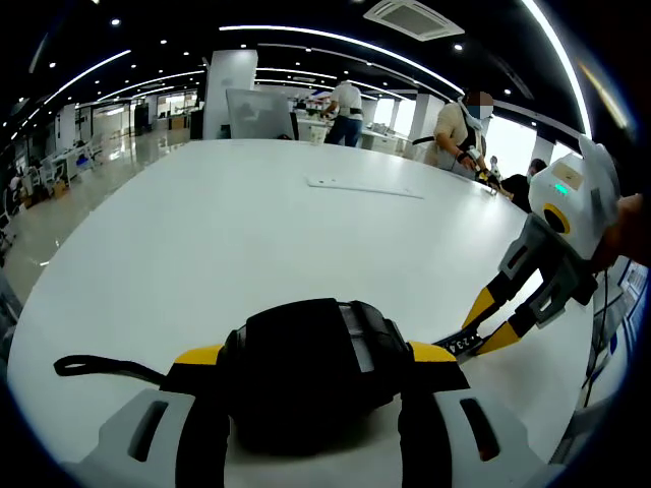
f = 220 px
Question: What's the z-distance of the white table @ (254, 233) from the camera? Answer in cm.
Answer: 28.1 cm.

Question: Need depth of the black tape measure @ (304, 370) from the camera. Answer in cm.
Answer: 6.7 cm.

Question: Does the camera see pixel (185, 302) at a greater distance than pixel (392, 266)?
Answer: Nope.

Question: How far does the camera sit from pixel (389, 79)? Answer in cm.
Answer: 444.9 cm.

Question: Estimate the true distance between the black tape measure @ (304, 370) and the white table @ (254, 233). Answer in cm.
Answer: 23.7 cm.

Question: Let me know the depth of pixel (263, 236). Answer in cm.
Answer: 27.7 cm.

